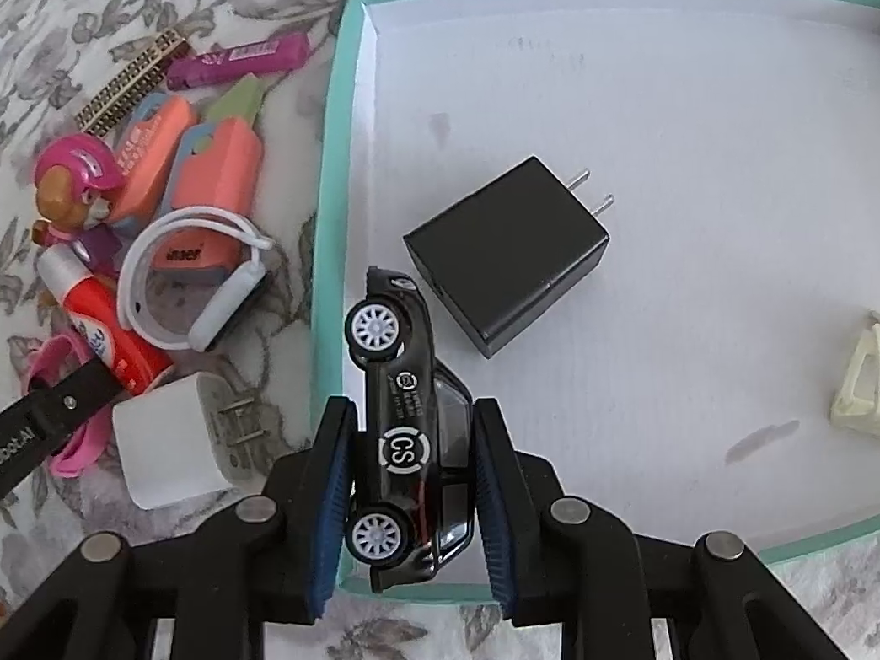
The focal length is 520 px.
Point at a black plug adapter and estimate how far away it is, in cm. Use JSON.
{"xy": [511, 247], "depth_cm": 15.2}
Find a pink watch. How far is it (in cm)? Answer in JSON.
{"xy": [89, 441], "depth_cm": 18.4}
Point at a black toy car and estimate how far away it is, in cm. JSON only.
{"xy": [407, 524], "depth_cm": 9.6}
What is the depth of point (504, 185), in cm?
16.0
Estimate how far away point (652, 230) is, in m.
0.17
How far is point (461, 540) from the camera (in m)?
0.10
